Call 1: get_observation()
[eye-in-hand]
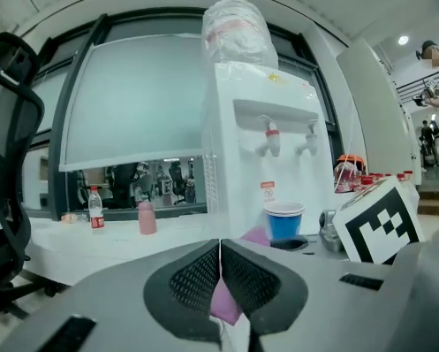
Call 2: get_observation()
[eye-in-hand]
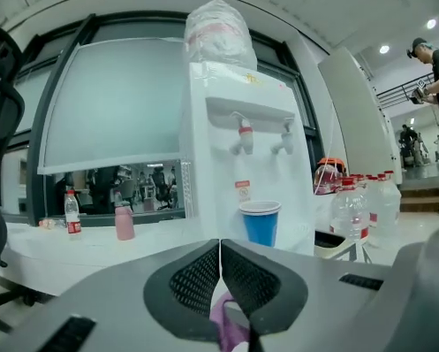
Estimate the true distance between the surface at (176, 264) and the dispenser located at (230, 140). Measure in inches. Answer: 9.3
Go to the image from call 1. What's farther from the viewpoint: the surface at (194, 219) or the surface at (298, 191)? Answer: surface at (194, 219)
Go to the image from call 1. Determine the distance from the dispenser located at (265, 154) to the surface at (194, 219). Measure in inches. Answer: 22.9
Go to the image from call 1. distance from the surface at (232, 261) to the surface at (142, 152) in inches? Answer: 36.2
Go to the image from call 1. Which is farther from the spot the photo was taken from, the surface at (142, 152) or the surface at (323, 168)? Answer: surface at (142, 152)
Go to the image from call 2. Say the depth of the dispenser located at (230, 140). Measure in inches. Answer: 10.5
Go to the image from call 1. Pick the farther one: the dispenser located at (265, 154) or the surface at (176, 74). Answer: surface at (176, 74)
